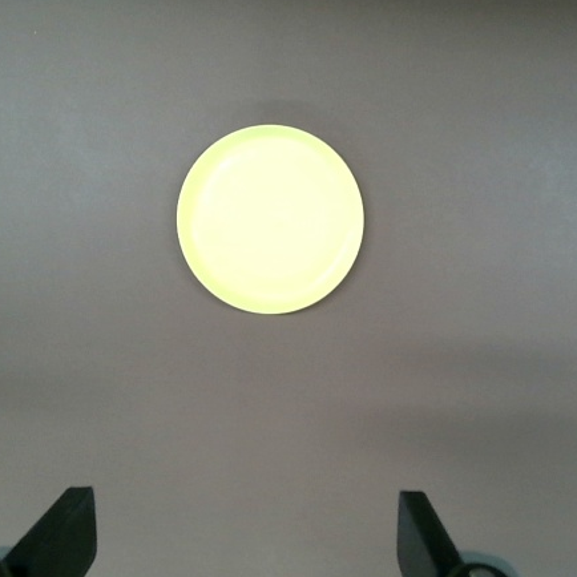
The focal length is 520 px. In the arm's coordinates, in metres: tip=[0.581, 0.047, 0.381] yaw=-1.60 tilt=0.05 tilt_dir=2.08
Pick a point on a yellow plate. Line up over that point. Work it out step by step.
Yellow plate: pixel (270, 209)
Spot straight below the gripper: (286, 320)
Offset right in the picture ≈ -0.015 m
Offset up in the picture ≈ 0.116 m
Picture right, in the arm's axes = (cos(yaw), sin(yaw)) = (cos(-1.60), sin(-1.60)) = (-0.029, -1.000)
Picture up, in the arm's axes = (-sin(yaw), cos(yaw)) = (1.000, -0.029)
Move = offset right · picture right + offset up · picture up = -0.015 · (-0.029, -1.000) + 0.116 · (1.000, -0.029) = (0.116, 0.012) m
Goal = tip + move = (0.581, 0.047) + (0.116, 0.012) = (0.697, 0.059) m
Length of the move = √(0.116² + 0.012²) = 0.117 m
Already lined up (within 0.02 m)? 0.117 ≥ 0.02, so no
